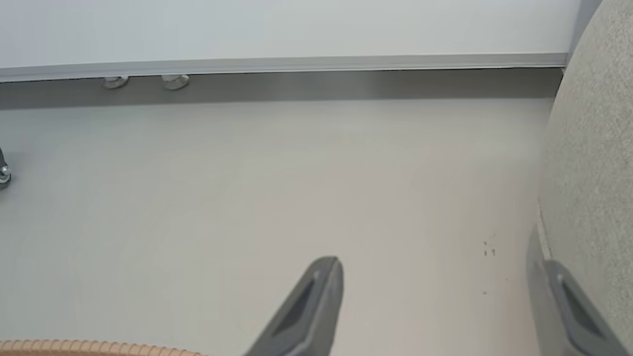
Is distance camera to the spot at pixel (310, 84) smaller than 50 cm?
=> no
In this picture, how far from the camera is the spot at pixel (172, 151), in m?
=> approximately 0.694 m
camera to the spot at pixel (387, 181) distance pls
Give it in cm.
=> approximately 58.7 cm
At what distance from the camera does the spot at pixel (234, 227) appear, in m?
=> approximately 0.580 m
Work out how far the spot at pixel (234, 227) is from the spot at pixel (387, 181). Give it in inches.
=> approximately 7.4 in
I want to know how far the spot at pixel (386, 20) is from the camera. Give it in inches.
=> approximately 23.6 in
